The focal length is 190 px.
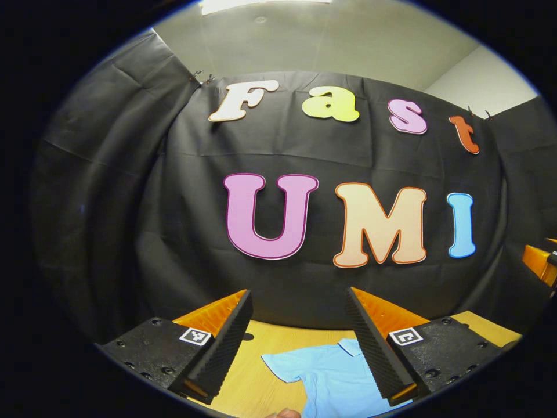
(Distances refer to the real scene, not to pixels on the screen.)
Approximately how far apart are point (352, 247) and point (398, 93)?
1.006m

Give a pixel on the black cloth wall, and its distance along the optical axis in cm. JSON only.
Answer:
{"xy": [301, 232], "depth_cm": 53.5}

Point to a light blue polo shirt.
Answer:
(331,376)

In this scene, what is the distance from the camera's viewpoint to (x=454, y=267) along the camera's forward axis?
1.353ft

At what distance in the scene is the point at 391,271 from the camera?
47.4cm

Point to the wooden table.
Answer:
[255, 371]

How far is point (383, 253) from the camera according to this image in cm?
48.4

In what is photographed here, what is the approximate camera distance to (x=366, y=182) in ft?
1.852

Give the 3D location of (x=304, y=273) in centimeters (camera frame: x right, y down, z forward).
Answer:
(7.6, 22.1, 52.8)

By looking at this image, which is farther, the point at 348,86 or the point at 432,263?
the point at 348,86

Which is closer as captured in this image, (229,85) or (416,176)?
(416,176)

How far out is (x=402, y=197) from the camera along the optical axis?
20.40 inches

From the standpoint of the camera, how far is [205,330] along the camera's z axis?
79 mm

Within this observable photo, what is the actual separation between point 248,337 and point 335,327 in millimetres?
302

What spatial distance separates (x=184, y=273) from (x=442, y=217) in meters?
0.987

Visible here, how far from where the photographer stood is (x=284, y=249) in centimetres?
54.1

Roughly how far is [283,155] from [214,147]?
11.23 inches

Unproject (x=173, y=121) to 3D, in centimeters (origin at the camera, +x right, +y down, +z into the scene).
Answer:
(-54.4, -49.1, 72.3)

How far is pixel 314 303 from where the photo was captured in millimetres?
521
